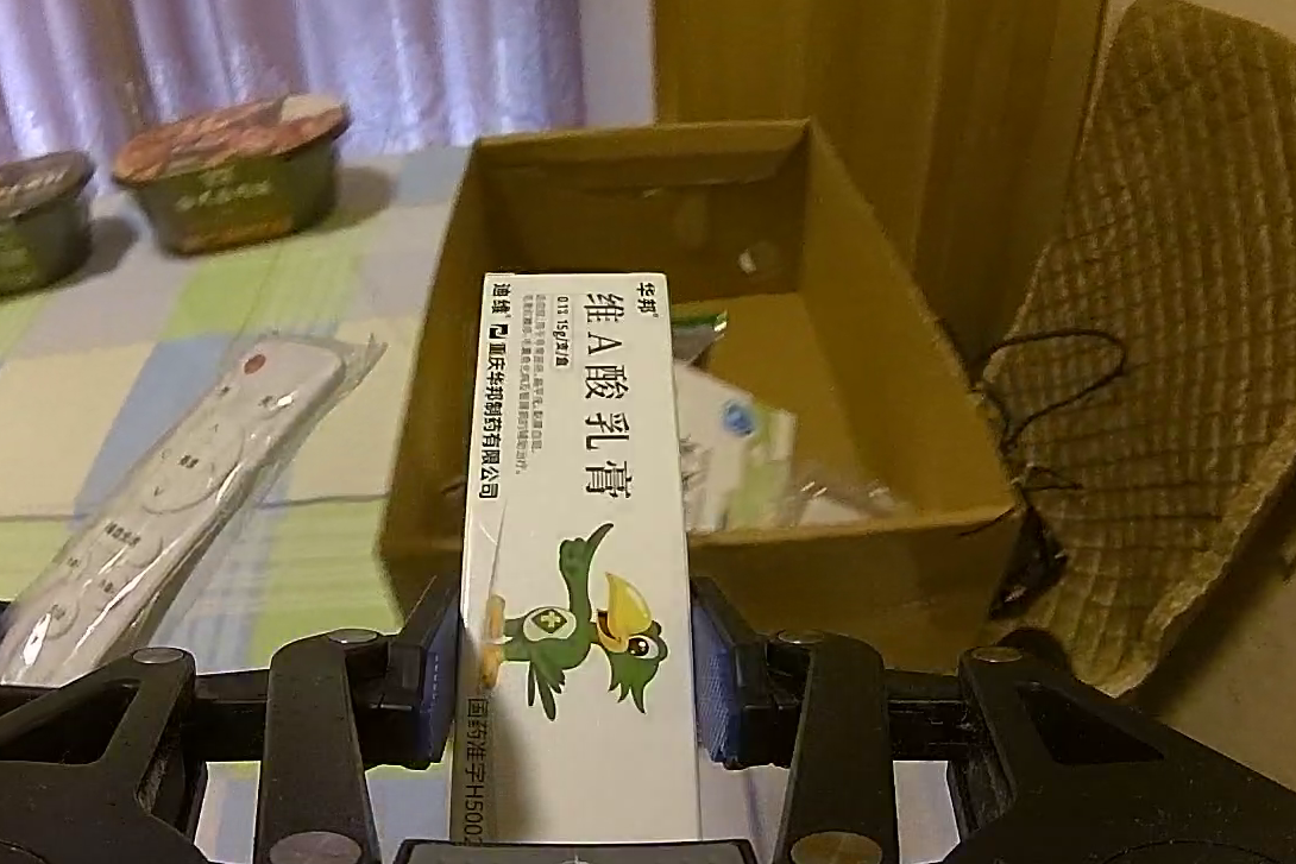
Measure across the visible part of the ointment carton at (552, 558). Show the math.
Physical size ≈ 3.4 cm
Opposite edges: (463, 558), (687, 558)
Size in pixels = 687 − 463 = 224 px
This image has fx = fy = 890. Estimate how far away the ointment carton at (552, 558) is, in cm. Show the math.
Distance from the camera = focal length × physical size / size in pixels = 890 × 3.4 / 224 = 13.5 cm
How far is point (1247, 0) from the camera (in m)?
0.557
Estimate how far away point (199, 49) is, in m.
1.520
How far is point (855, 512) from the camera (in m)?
0.328
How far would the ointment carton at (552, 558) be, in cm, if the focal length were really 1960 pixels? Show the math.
Distance from the camera = focal length × physical size / size in pixels = 1960 × 3.4 / 224 = 29.8 cm
